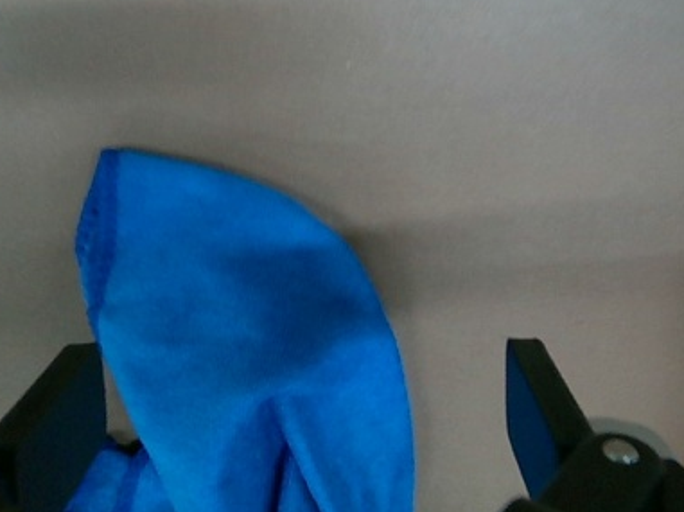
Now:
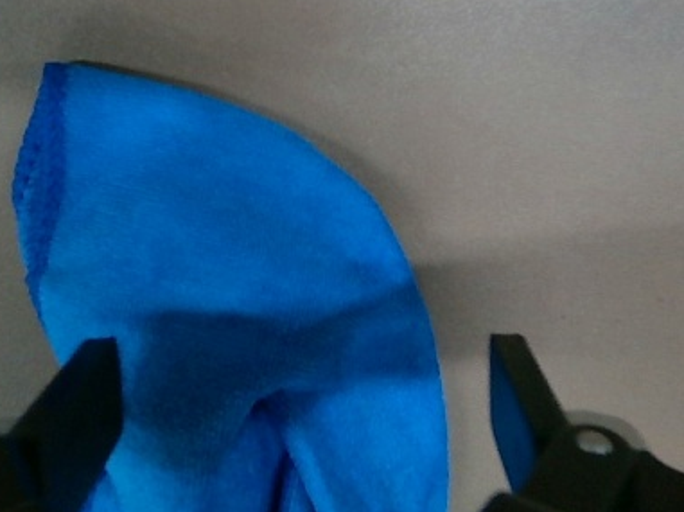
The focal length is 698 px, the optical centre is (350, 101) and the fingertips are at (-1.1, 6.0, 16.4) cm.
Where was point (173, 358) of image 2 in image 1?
[199, 370]
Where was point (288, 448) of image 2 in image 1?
[287, 439]
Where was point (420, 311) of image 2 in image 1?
[388, 334]
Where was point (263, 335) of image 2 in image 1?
[266, 352]
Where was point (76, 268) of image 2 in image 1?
[126, 304]
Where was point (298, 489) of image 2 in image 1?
[295, 471]
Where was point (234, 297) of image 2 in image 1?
[244, 324]
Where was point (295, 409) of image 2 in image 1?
[292, 410]
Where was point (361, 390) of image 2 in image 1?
[343, 395]
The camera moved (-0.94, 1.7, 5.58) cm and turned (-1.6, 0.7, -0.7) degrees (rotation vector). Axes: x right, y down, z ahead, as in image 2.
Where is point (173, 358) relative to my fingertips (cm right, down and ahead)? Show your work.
In image 1: (199, 370)
Lens distortion: small
With the camera's turn undone = (199, 370) rotated by (1.6, -0.7, 0.7) degrees = (189, 347)
Parallax in x = 189 - 173 = 16 px
Pixels from centre = 189 - 350 = -161 px
Depth = (focal length * move right - pixels from centre * move ahead) / parallax = (698 * (-0.94) - (-161) * 5.58) / 16 = (-656.12 - (-898.38)) / 16 = 242.26 / 16 = 15.1 cm
Right of the camera = (x - centre x) * depth / focal length = (173 - 350) * 15.1 / 698 = -3.8 cm
Down from the camera = (y - centre y) * depth / focal length = (358 - 101) * 15.1 / 698 = 5.6 cm
Offset = (right, down, depth) - fingertips = (-3.8, 5.6, 15.1) - (-1.1, 6.0, 16.4) = (-2.7, -0.4, -1.3) cm
Between the fingers? maybe
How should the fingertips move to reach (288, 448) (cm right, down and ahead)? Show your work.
In image 1: (287, 439)
Lens distortion: small
With the camera's turn undone = (287, 439) rotated by (1.6, -0.7, 0.7) degrees = (275, 415)
Parallax in y = 415 - 448 = -33 px
Pixels from centre = 415 - 101 = 314 px
Depth = (focal length * move down - pixels from centre * move ahead) / parallax = (698 * 1.7 - 314 * 5.58) / (-33) = (1186.6 - 1752.12) / (-33) = -565.52 / (-33) = 17.1 cm
Right of the camera = (x - centre x) * depth / focal length = (288 - 350) * 17.1 / 698 = -1.5 cm
Down from the camera = (y - centre y) * depth / focal length = (448 - 101) * 17.1 / 698 = 8.5 cm
Offset = (right, down, depth) - fingertips = (-1.5, 8.5, 17.1) - (-1.1, 6.0, 16.4) = (-0.4, 2.5, 0.7) cm
Between the fingers? no
